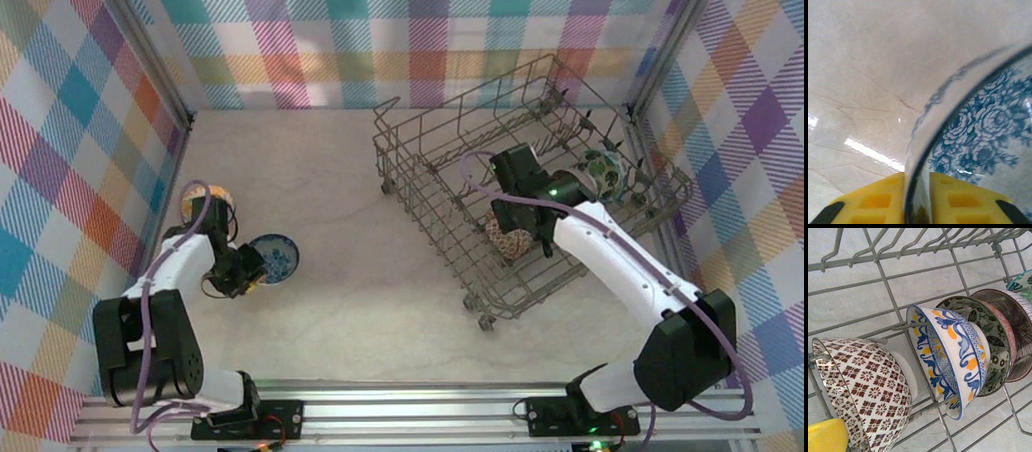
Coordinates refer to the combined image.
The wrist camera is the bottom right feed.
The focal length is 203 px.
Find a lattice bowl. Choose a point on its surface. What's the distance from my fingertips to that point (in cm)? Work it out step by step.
Where the fingertips would meet: pixel (947, 428), depth ≈ 9.3 cm
Lattice bowl: pixel (864, 392), depth ≈ 13.0 cm
Ahead = object depth - fingertip depth = 13.0 - 9.3 = 3.7 cm
Right of the fingertips ≈ -5.3 cm
Down from the fingertips ≈ -0.9 cm
Straight-line distance = √(ahead² + right² + down²) = √(3.7² + (-5.3)² + (-0.9)²) = 6.5 cm
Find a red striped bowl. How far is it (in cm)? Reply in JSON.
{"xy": [1016, 331], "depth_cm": 20.9}
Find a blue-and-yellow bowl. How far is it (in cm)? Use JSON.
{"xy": [949, 356], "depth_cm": 15.2}
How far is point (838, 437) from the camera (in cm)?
8.7
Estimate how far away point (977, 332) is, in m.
0.19
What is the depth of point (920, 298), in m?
0.30
